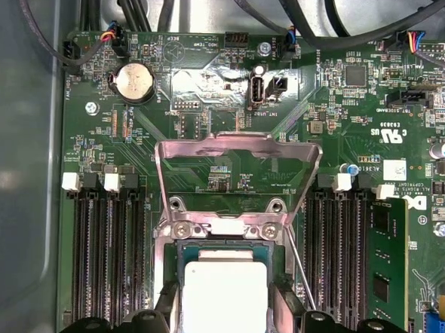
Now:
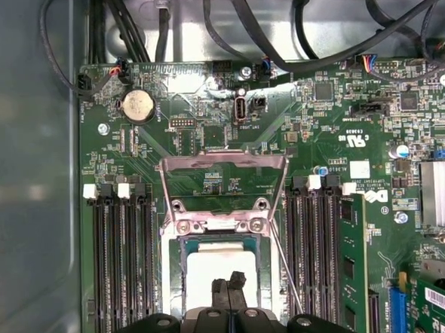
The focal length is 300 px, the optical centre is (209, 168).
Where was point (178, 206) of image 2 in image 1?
[177, 204]
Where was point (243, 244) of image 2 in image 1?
[253, 253]
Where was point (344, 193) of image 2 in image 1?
[378, 197]
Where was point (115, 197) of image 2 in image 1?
[101, 190]
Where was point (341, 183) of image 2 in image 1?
[374, 185]
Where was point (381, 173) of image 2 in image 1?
[420, 176]
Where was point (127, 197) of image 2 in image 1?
[116, 190]
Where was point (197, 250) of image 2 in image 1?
[198, 258]
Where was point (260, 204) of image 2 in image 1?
[275, 206]
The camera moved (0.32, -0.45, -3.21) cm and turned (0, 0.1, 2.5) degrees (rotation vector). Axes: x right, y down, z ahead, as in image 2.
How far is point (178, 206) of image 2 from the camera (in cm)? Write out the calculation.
Match in image 1: (177, 204)
Lens distortion: small
Corrected for the turn = (177, 204) rotated by (0, -0.1, -2.5) degrees = (178, 205)
Shift in y = 205 - 206 = -1 px, too small to triangulate
Estimated depth ≈ 19.6 cm
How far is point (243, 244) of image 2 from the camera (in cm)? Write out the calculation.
Match in image 1: (253, 253)
Lens distortion: small
Corrected for the turn = (253, 253) rotated by (0, -0.1, -2.5) degrees = (256, 251)
Shift in x = 256 - 243 = 13 px
Pixels from centre = 256 - 209 = 47 px
Depth = (focal length · move right - pixels from centre · move ahead) / shift = (300 · 0.32 - 47 · (-3.21)) / 13 = (96 - (-150.87)) / 13 = 246.87 / 13 = 19.0 cm
